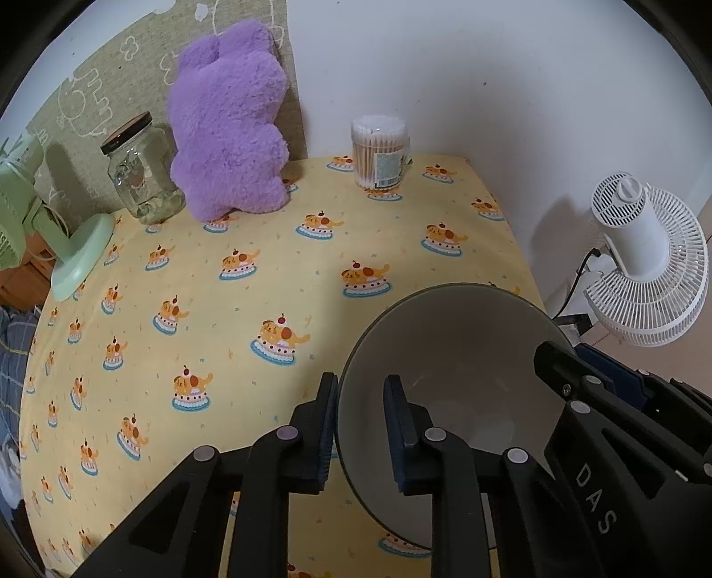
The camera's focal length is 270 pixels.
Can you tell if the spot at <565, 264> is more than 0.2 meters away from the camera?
yes
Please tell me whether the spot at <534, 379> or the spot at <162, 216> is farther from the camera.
the spot at <162, 216>
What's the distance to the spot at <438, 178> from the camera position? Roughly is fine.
0.28 meters
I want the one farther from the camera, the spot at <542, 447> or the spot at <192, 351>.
the spot at <192, 351>
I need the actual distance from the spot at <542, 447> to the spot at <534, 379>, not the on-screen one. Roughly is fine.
0.04 meters
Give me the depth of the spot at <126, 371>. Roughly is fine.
0.18 meters
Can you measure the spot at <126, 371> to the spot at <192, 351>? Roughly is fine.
0.08 meters
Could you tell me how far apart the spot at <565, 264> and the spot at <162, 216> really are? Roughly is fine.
0.84 meters
